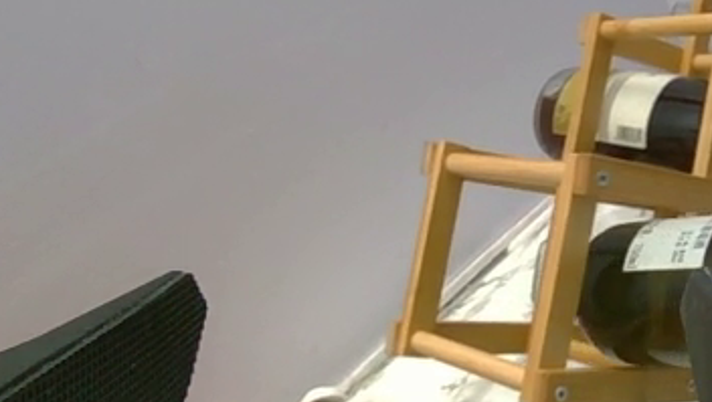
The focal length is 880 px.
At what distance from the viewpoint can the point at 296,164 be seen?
74.8cm

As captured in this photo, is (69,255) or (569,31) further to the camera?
(569,31)

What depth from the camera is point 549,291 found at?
41.4 centimetres

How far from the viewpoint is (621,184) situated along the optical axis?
0.42 metres

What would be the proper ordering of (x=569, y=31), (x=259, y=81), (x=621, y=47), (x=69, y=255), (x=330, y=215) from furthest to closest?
(x=569, y=31), (x=330, y=215), (x=259, y=81), (x=69, y=255), (x=621, y=47)

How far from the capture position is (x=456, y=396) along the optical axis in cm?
69.1

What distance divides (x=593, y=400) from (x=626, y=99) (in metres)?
0.23

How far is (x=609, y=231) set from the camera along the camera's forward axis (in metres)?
0.45

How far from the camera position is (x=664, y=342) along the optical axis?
41.8 centimetres

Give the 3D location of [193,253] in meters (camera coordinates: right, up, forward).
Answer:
(-0.125, -0.041, 0.717)

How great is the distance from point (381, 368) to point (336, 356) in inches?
1.79

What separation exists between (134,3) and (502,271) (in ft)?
1.29

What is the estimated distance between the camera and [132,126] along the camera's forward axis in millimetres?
676

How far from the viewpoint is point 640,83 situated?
0.56 metres

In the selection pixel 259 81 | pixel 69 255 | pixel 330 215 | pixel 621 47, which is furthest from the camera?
pixel 330 215

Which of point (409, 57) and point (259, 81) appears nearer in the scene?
point (259, 81)

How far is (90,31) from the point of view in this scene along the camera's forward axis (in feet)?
2.13

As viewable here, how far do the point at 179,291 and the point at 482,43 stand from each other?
71.6 cm

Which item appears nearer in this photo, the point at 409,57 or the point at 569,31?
the point at 409,57

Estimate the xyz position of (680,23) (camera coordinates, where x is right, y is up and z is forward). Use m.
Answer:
(0.195, 0.107, 0.503)

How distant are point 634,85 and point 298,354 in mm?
379

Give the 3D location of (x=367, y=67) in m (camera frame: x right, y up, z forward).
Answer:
(0.012, 0.116, 0.766)

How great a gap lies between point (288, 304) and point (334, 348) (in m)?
0.07
